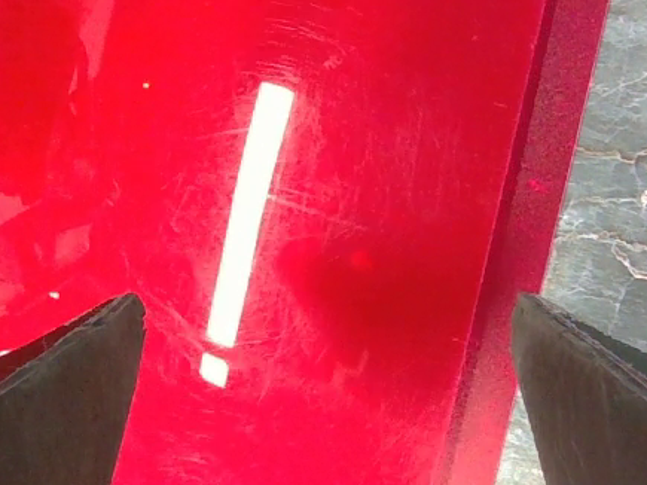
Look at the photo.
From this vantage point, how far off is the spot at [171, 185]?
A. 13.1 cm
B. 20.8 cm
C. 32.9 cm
B
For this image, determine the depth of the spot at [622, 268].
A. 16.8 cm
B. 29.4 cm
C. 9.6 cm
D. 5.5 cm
A
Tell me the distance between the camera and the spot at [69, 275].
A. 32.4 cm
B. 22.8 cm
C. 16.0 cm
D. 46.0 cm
B
